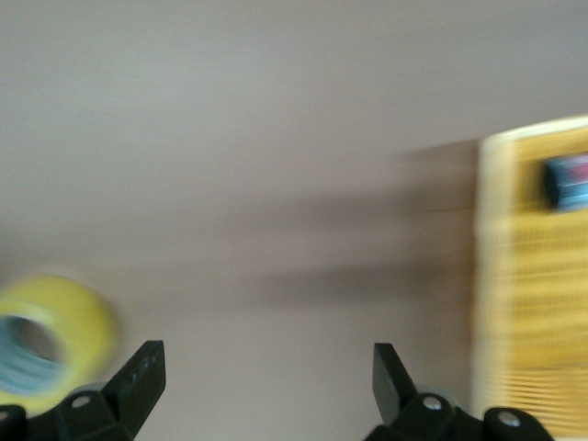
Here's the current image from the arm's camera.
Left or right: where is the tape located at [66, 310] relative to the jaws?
left

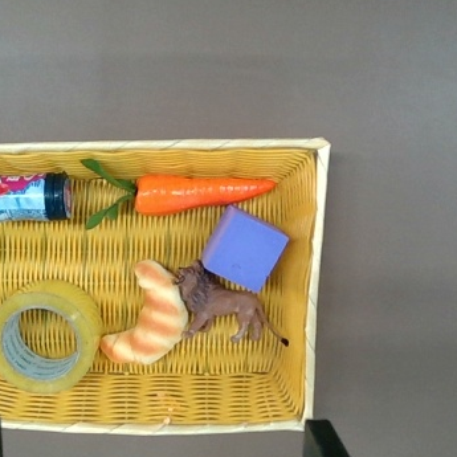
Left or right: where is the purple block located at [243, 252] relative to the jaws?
right

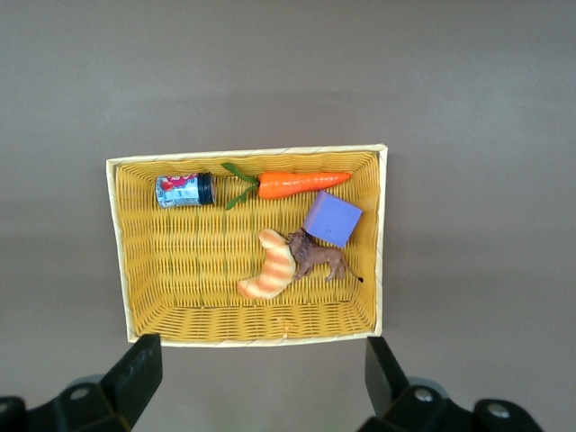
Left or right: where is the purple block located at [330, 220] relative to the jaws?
right

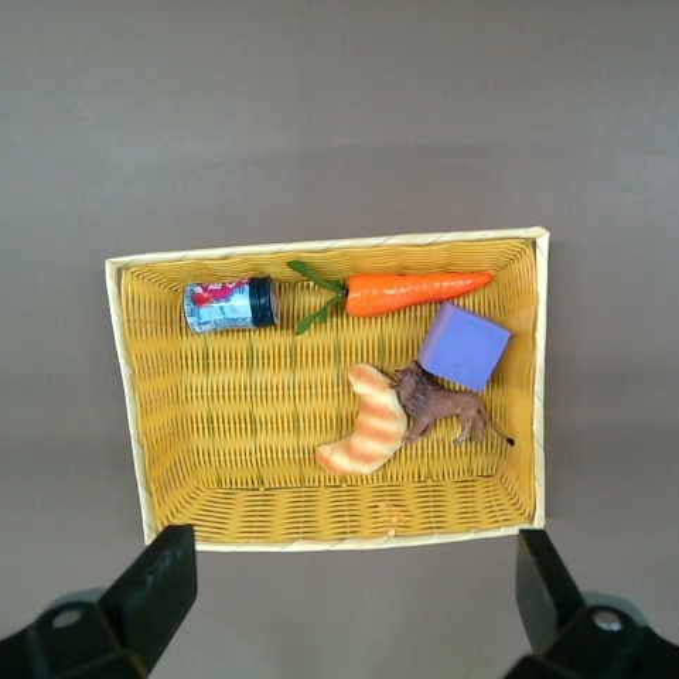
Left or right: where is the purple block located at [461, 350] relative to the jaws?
right

